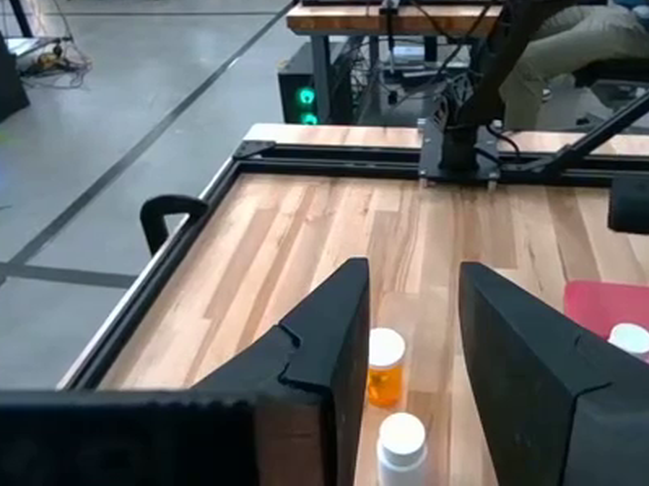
Could a small rightward step, from the camera's view, help line the gripper up with the white cap at pixel 631,334?
Yes
To get the white cap at pixel 631,334 more centred, should the arm rotate the camera a bit left?
No
